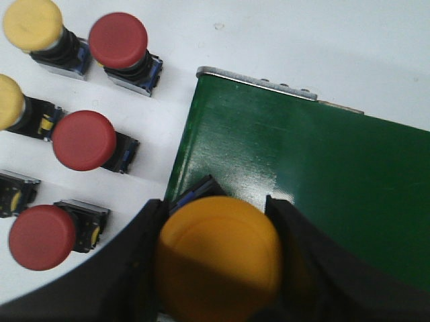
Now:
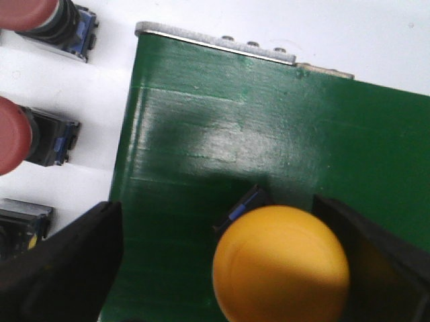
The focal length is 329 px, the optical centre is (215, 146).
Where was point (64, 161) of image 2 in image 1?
[125, 171]
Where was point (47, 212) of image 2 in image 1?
[106, 212]
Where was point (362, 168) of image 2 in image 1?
[370, 186]
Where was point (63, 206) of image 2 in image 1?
[117, 209]
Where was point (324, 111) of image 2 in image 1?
[339, 139]
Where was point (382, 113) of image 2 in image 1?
[387, 143]
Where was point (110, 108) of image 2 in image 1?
[164, 133]
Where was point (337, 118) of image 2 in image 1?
[350, 145]
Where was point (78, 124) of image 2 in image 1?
[139, 143]
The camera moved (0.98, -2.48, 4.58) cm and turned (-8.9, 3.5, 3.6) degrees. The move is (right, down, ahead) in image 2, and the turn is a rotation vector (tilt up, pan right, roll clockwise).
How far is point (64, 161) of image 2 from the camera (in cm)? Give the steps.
Same point in image 1: (125, 171)
Lens distortion: small
Corrected for the turn = (125, 171) rotated by (8.9, -3.5, -3.6) degrees = (103, 126)
Shift in x = 103 - 64 = 39 px
Pixels from centre = 103 - 215 = -112 px
Depth = (focal length × move right - pixels from centre × move ahead) / shift = (329 × 0.98 - (-112) × 4.58) / 39 = (322.42 - (-512.96)) / 39 = 835.38 / 39 = 21.4 cm
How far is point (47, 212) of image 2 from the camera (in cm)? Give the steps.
Same point in image 1: (106, 212)
Lens distortion: small
Corrected for the turn = (106, 212) rotated by (8.9, -3.5, -3.6) degrees = (89, 168)
Shift in y = 168 - 212 = -44 px
Pixels from centre = 168 - 146 = 22 px
Depth = (focal length × move down - pixels from centre × move ahead) / shift = (329 × (-2.48) - 22 × 4.58) / (-44) = (-815.92 - 100.76) / (-44) = -916.68 / (-44) = 20.8 cm
